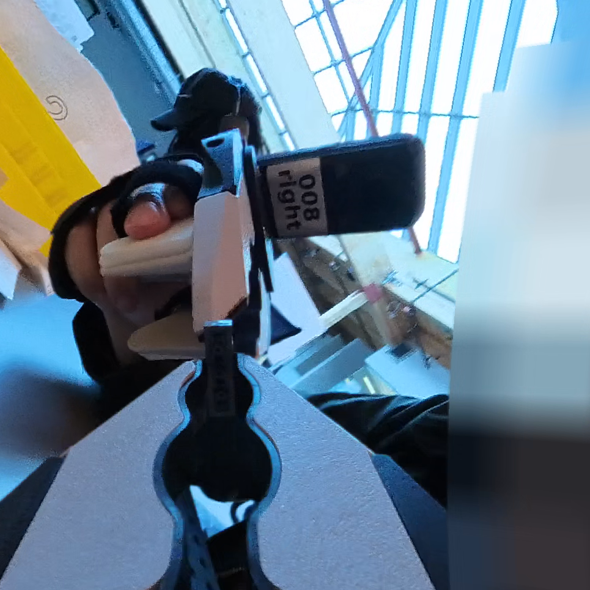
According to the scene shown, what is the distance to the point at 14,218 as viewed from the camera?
42.2 centimetres

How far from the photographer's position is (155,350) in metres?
0.199

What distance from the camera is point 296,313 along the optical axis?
14.402 ft

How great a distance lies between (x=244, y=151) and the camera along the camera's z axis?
0.247 metres

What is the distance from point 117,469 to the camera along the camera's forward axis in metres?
0.083

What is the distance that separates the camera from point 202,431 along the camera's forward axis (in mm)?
424

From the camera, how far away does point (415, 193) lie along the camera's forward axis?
27.4 cm

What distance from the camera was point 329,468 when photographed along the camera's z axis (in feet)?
0.291
